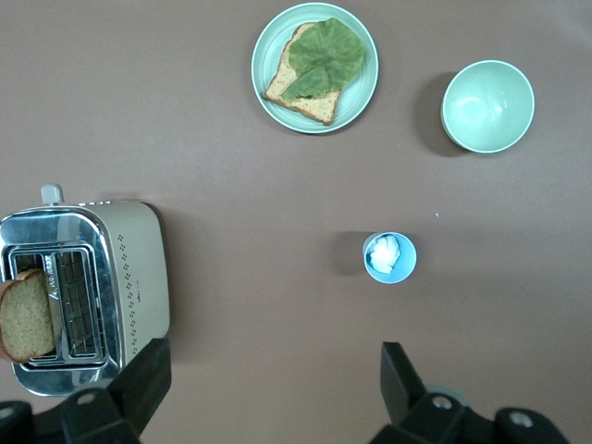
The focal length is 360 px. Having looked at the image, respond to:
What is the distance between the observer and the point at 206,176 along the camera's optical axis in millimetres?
608

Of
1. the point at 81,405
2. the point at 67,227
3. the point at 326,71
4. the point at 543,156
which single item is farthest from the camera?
the point at 543,156

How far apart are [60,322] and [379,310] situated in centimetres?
48.0

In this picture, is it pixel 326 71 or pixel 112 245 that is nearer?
pixel 112 245

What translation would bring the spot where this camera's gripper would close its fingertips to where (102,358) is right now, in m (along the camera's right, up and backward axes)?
(-0.247, -0.111, -0.301)

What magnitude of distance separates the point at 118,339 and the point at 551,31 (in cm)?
78.6

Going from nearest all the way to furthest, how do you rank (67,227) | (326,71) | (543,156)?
(67,227), (326,71), (543,156)

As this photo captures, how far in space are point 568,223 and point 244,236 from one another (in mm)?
546

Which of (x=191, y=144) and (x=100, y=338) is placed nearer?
(x=100, y=338)

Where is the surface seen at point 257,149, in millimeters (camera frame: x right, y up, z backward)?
(-69, 128, -601)

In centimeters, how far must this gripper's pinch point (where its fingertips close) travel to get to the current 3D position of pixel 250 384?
53.6

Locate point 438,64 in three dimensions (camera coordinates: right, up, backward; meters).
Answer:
(0.226, 0.261, -0.575)

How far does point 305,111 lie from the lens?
0.57 m

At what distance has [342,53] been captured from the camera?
54.8 cm

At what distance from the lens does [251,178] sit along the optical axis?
1.990ft

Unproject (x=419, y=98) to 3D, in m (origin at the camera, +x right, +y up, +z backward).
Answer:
(0.197, 0.208, -0.582)

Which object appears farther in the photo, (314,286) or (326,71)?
(314,286)

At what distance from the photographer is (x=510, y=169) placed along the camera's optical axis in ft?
1.94

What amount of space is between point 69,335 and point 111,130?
33.5cm

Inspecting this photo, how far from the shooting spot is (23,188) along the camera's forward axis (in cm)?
61.9

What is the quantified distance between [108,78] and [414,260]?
57.9 cm

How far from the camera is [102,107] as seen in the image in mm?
601

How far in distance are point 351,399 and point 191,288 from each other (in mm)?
348

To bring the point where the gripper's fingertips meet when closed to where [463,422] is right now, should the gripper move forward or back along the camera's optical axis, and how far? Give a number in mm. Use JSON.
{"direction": "back", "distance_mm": 65}

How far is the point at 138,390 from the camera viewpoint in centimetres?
12.2

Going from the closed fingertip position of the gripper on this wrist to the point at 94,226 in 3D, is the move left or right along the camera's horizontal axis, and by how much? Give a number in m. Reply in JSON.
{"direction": "left", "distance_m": 0.242}

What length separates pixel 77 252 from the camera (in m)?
0.46
